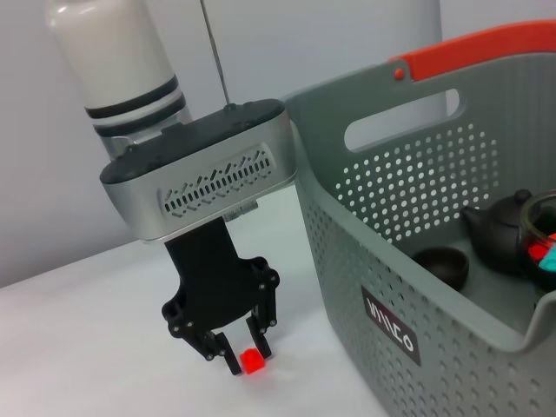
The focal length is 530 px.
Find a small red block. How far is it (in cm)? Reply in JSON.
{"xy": [252, 360], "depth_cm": 41.8}
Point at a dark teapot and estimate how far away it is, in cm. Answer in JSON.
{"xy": [495, 239], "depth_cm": 44.5}
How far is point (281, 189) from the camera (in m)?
0.708
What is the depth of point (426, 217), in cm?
48.5
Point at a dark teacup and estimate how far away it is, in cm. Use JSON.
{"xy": [442, 264], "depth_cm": 46.4}
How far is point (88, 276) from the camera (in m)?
0.613
